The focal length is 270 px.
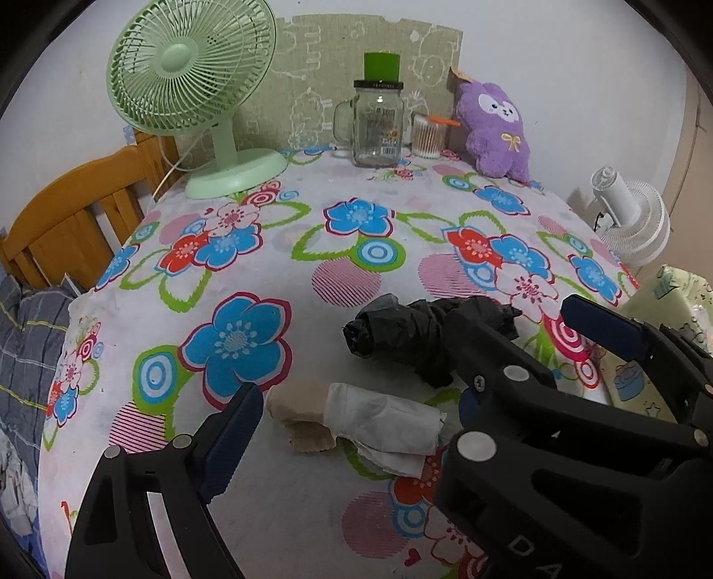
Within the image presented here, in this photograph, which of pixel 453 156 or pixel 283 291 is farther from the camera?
pixel 453 156

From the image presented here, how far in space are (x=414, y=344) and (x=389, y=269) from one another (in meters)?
0.099

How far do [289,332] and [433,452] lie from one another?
0.116 meters

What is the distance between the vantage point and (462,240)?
25.4 centimetres

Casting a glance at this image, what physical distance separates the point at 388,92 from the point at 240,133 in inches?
11.53

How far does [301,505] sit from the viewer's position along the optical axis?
110 millimetres

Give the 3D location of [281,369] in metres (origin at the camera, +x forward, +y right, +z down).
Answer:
(0.161, -0.048, 0.035)

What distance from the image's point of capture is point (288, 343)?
173 millimetres

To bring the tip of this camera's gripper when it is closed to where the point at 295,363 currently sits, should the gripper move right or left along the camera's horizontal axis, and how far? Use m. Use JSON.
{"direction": "left", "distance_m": 0.039}

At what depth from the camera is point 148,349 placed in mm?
164

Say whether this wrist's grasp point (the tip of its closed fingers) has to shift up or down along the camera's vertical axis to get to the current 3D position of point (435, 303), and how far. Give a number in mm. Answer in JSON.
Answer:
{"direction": "up", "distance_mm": 40}

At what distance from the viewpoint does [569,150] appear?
47.2 centimetres

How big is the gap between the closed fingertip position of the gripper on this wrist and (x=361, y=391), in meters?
0.009

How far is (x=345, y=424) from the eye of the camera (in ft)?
0.408

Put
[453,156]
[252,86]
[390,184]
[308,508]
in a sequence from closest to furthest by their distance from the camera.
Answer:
[308,508], [252,86], [390,184], [453,156]

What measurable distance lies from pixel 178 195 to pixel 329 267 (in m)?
0.329

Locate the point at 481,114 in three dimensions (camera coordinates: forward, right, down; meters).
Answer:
(0.349, 0.212, -0.341)

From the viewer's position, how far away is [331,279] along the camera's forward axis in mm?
213

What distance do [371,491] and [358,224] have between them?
9.17 inches

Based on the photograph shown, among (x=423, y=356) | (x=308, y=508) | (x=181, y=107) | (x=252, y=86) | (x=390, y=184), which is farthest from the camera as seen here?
(x=390, y=184)

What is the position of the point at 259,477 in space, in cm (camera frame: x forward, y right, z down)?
(11.8, -5.2, 8.7)

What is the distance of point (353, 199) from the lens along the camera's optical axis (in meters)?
0.301

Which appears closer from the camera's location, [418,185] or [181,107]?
[181,107]

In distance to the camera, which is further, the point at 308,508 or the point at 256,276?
the point at 256,276

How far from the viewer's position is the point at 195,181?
329 mm

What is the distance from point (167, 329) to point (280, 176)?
28.1cm

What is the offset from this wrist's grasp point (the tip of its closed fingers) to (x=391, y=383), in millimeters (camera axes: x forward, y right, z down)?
(26, 19, 8)
